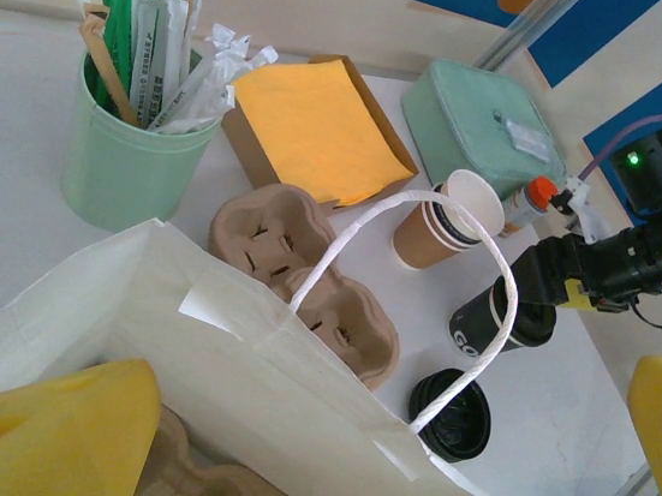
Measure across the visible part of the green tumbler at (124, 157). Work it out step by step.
True size ≈ 9.7 cm
Edge pixels: (73, 133), (186, 187)
Size in the image = √((186 − 73)² + (187 − 133)²) = 125 px
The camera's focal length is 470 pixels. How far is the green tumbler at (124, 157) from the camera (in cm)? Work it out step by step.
Distance from the camera = focal length × true size / size in the image = 470 × 9.7 / 125 = 36.5 cm
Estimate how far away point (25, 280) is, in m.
0.379
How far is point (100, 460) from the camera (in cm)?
7.7
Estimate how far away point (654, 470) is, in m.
0.088
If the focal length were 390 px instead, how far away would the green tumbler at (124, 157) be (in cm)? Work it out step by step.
Distance from the camera = focal length × true size / size in the image = 390 × 9.7 / 125 = 30.3 cm
